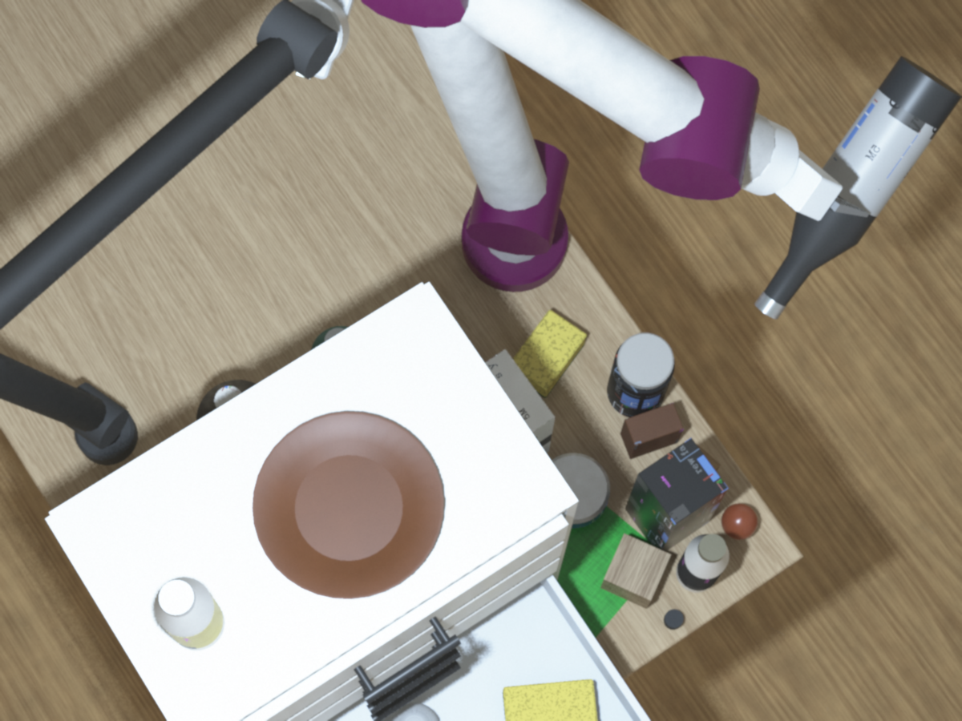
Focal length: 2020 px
How far is the point at (633, 555) from me, looking through this camera (meters)? Just the number. 2.32
If you measured straight from the box @ (675, 496) to the plate @ (347, 505) with a ruler, what would you get (meters)? Just the number. 0.44
Camera distance of the box @ (675, 496) (meters)? Just the number. 2.21
